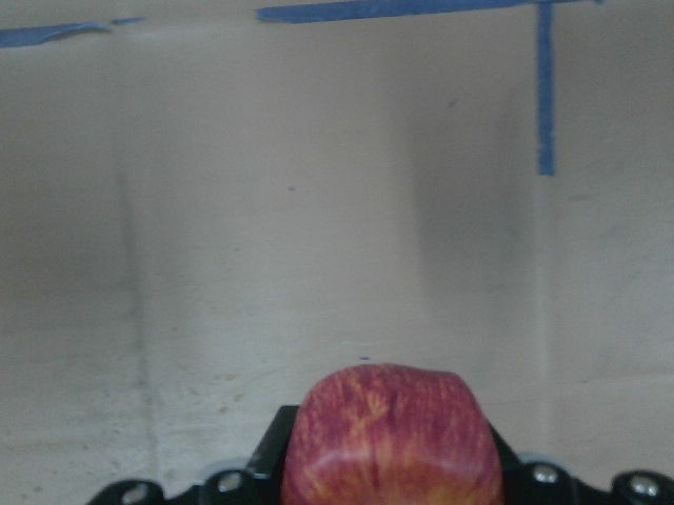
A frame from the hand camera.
- the point at (420,473) distance to camera (cm): 11.4
- farther of the point at (207,178) and the point at (637,477): point at (207,178)
- camera depth of the point at (153,382) (cm): 29.8
- camera range to the point at (202,297) (cm): 29.3
- viewer distance to the point at (250,67) (cm): 27.9
- depth of the point at (592,354) (cm): 30.5
- distance between the point at (207,178) and the point at (592,354) (cm): 25.9
